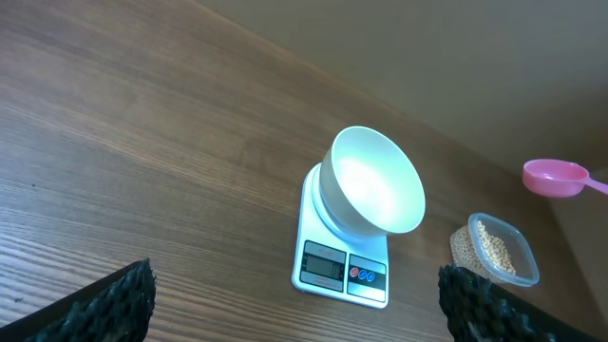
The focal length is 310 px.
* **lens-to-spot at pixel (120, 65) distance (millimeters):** 430
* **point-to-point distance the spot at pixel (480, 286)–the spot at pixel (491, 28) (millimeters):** 677
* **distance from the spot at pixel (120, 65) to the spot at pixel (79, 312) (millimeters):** 458
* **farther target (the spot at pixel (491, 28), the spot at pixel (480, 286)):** spot at pixel (491, 28)
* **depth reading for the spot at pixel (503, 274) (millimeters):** 511
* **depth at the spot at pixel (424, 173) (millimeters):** 678
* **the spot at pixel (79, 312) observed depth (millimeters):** 65
